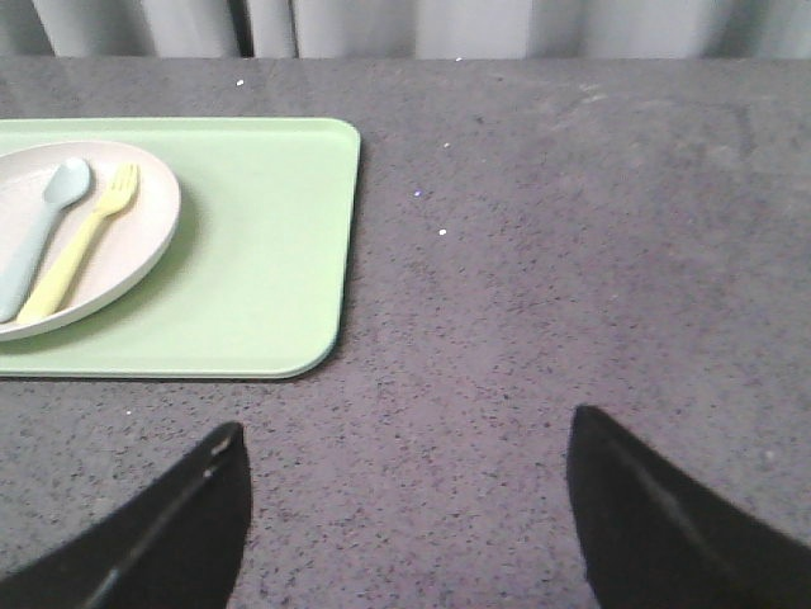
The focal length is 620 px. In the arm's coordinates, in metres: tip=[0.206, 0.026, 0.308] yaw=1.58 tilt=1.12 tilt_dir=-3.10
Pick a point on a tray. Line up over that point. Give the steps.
Tray: pixel (241, 298)
Spot straight below the gripper: below the picture
Offset right in the picture ≈ -0.126 m
Offset up in the picture ≈ 0.222 m
Picture right, in the arm's axes = (cos(yaw), sin(yaw)) = (cos(1.58), sin(1.58)) = (-0.009, 1.000)
Picture up, in the arm's axes = (-sin(yaw), cos(yaw)) = (-1.000, -0.009)
Move = offset right · picture right + offset up · picture up = -0.126 · (-0.009, 1.000) + 0.222 · (-1.000, -0.009) = (-0.221, -0.128) m
Target = tip + move = (0.206, 0.026) + (-0.221, -0.128) = (-0.015, -0.102) m
Length of the move = √((-0.221)² + (-0.128)²) = 0.255 m
Lined up before moving (within 0.02 m)? 0.255 ≥ 0.02, so no
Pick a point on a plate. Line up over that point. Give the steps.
Plate: pixel (136, 235)
Spot straight below the gripper: below the picture
Offset right in the picture ≈ -0.212 m
Offset up in the picture ≈ 0.286 m
Picture right, in the arm's axes = (cos(yaw), sin(yaw)) = (cos(1.58), sin(1.58)) = (-0.009, 1.000)
Picture up, in the arm's axes = (-sin(yaw), cos(yaw)) = (-1.000, -0.009)
Move = offset right · picture right + offset up · picture up = -0.212 · (-0.009, 1.000) + 0.286 · (-1.000, -0.009) = (-0.284, -0.215) m
Target = tip + move = (0.206, 0.026) + (-0.284, -0.215) = (-0.078, -0.189) m
Length of the move = √((-0.284)² + (-0.215)²) = 0.356 m
Lined up before moving (within 0.02 m)? 0.356 ≥ 0.02, so no
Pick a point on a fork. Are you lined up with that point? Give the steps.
Fork: pixel (46, 297)
Spot straight below the gripper: below the picture
Offset right in the picture ≈ -0.249 m
Offset up in the picture ≈ 0.220 m
Picture right, in the arm's axes = (cos(yaw), sin(yaw)) = (cos(1.58), sin(1.58)) = (-0.009, 1.000)
Picture up, in the arm's axes = (-sin(yaw), cos(yaw)) = (-1.000, -0.009)
Move = offset right · picture right + offset up · picture up = -0.249 · (-0.009, 1.000) + 0.220 · (-1.000, -0.009) = (-0.218, -0.251) m
Target = tip + move = (0.206, 0.026) + (-0.218, -0.251) = (-0.012, -0.225) m
Length of the move = √((-0.218)² + (-0.251)²) = 0.332 m
Lined up (within 0.02 m)? 0.332 ≥ 0.02, so no
